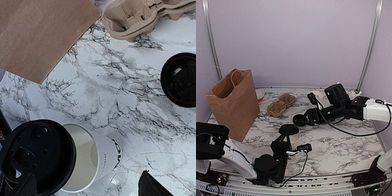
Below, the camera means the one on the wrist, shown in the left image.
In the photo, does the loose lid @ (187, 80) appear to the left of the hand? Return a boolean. False
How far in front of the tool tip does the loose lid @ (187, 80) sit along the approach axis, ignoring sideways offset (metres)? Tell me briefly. The loose lid @ (187, 80): 0.145 m.
